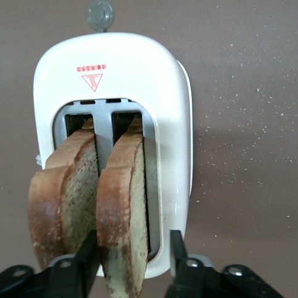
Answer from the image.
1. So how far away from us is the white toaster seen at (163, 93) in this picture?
About 182 millimeters.
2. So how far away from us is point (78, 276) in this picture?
About 113 millimeters.
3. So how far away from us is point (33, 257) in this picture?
About 452 millimeters.
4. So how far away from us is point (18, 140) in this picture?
About 398 millimeters.
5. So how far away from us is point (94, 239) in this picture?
About 146 millimeters.
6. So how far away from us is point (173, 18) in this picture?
About 314 millimeters.
